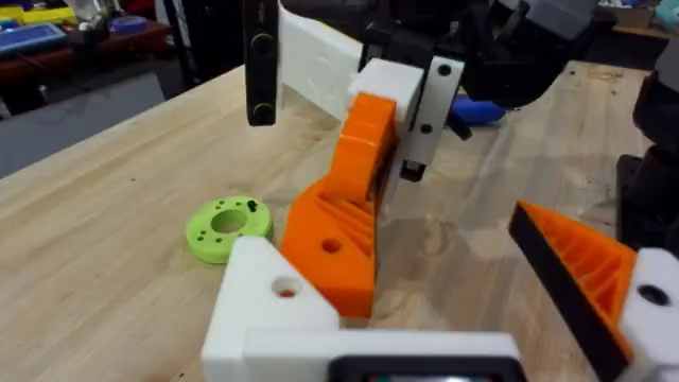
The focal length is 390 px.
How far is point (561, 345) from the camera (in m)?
0.315
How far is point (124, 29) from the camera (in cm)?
142.8
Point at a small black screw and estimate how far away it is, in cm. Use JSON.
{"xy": [444, 69], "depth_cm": 22.6}
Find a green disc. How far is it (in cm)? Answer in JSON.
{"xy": [231, 218], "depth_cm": 42.8}
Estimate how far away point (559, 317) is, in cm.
33.5
